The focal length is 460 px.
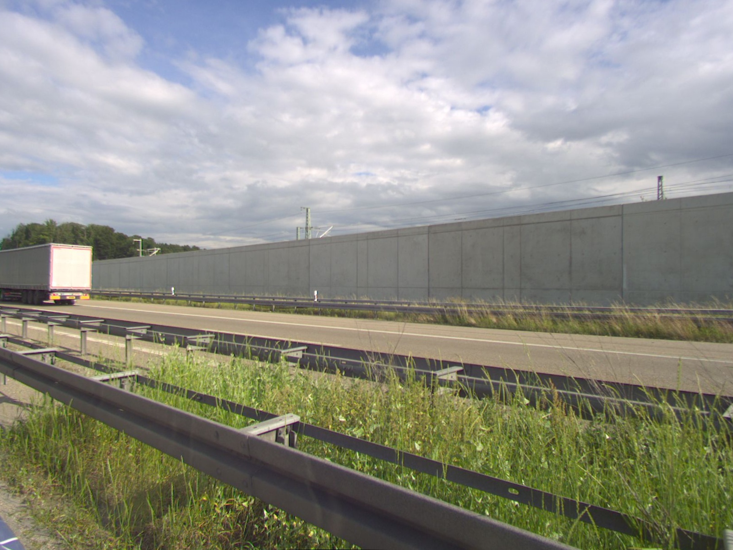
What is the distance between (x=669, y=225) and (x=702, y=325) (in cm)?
714

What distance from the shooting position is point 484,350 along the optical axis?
11118 mm

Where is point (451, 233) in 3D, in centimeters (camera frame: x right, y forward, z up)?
(483, 2677, 230)

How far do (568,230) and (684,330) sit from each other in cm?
888

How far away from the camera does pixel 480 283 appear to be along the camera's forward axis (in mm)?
25704

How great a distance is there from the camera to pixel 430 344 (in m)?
12.4

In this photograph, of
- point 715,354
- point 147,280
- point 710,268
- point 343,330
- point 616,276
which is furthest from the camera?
point 147,280

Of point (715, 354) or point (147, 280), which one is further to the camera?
point (147, 280)

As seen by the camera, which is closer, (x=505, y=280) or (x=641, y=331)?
(x=641, y=331)

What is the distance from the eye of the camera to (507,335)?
15.3m

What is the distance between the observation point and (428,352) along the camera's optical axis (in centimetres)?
1066

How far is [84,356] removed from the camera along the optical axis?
875cm

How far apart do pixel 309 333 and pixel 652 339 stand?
10.5m

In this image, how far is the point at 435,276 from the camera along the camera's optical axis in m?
27.4

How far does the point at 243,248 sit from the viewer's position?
1516 inches

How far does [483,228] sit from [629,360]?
650 inches

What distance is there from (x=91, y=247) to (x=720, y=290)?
109 feet

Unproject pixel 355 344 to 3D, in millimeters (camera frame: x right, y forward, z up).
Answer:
(-301, 11886, -1750)

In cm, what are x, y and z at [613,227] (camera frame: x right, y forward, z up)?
(1132, 2195, 214)

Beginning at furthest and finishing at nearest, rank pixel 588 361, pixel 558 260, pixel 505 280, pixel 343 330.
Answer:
pixel 505 280, pixel 558 260, pixel 343 330, pixel 588 361

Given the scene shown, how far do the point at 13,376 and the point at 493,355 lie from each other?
9027 millimetres

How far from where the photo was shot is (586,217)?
22.6 meters

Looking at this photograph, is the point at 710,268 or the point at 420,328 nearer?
the point at 420,328
